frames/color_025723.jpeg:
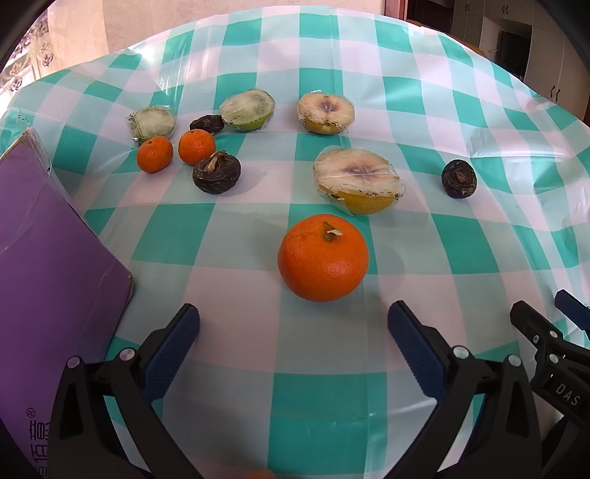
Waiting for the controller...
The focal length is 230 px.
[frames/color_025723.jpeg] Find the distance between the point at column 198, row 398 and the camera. 0.086 m
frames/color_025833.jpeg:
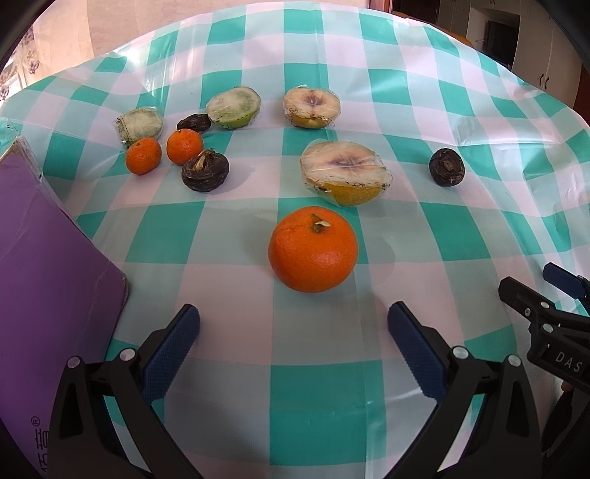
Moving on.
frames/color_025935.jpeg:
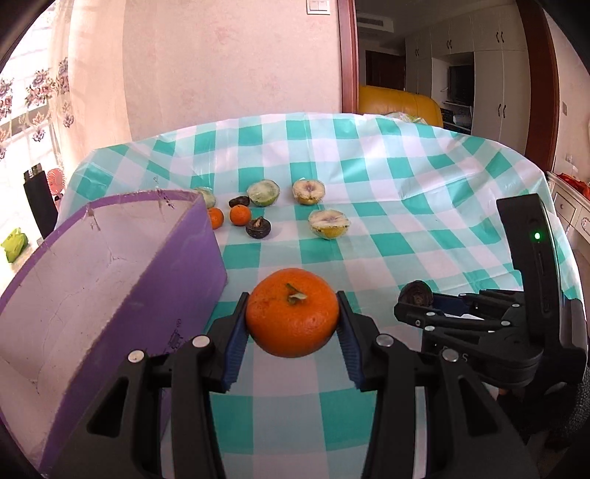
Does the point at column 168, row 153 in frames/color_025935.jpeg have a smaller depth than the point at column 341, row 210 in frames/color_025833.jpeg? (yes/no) no
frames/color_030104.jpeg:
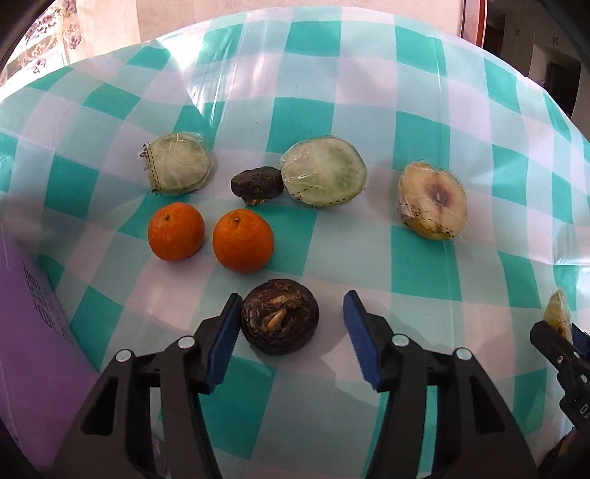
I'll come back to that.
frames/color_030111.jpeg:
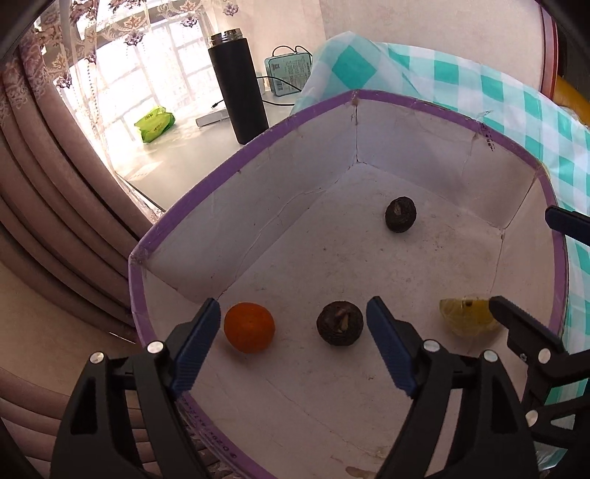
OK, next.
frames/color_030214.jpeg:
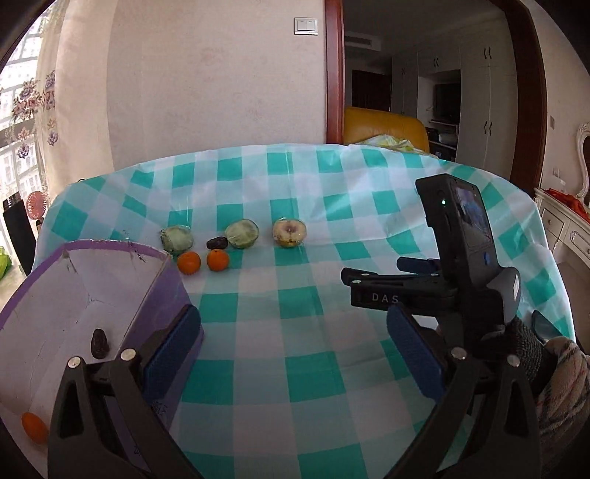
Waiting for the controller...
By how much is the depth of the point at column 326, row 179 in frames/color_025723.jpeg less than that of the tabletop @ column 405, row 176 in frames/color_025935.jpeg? 0.325 m
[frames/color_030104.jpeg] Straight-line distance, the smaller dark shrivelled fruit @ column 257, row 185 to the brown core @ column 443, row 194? 0.138 m
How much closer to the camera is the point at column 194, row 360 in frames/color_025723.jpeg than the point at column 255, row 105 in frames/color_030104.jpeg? 0.091 m
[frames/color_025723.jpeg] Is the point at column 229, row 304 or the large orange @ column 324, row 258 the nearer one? the large orange @ column 324, row 258
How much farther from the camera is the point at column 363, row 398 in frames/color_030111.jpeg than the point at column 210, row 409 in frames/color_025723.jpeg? 0.066 m
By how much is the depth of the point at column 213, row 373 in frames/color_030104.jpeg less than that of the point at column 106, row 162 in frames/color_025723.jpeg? 0.143 m
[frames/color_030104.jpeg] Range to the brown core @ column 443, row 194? 0.140 m
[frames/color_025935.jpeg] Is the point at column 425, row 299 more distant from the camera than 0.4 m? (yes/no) no
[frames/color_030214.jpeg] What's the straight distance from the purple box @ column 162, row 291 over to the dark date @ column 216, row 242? 0.234 m
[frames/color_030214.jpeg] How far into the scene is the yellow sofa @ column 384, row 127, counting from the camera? 1.302 m
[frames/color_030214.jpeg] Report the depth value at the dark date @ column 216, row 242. 0.395 m
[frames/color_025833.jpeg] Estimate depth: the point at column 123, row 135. 0.195 m
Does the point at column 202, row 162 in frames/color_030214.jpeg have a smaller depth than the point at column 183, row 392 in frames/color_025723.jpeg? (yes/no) no
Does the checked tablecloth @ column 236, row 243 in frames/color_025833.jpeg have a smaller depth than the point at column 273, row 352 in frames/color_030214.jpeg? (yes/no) yes
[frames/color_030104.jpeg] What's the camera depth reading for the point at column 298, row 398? 0.095 m
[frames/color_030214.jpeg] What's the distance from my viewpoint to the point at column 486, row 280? 0.111 m
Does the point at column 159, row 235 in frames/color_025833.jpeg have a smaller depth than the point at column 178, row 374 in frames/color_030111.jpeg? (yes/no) no
